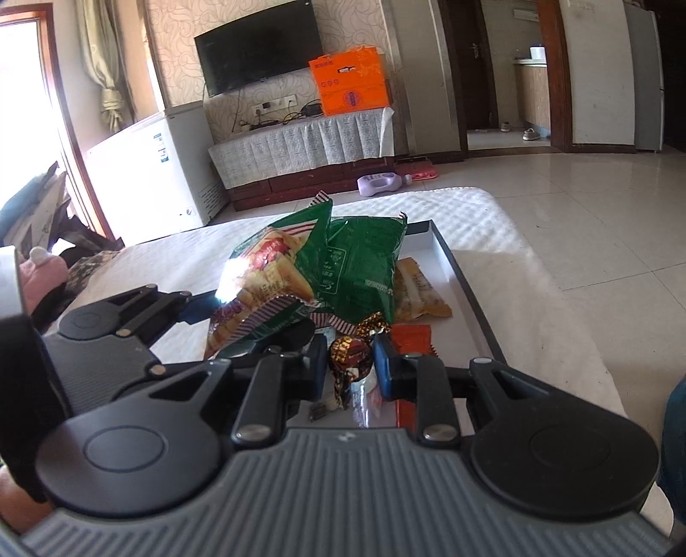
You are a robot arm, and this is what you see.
what is distance of the spot at (522, 312) to the camera
Reply in plain English. Answer: From the viewpoint of this photo, the spot at (522, 312) is 27.4 cm away.
How far is the spot at (412, 39) from the spot at (594, 400)? Reply in plain English. Answer: A string stretched from the spot at (412, 39) to the spot at (594, 400) would measure 229.4 cm.
Where along the depth axis is the spot at (98, 130), counting from the camera? Reply in plain English. Answer: Looking through the camera, the spot at (98, 130) is about 187.8 cm away.
How far back from the spot at (594, 400) is the spot at (439, 115) along the optical axis? Reply in plain English. Answer: Subtracting the depth of the spot at (594, 400) from that of the spot at (439, 115) gives 187.6 cm.
Camera-to-spot at (412, 39) range? Reply in plain English. Answer: The spot at (412, 39) has a depth from the camera of 176.3 cm.
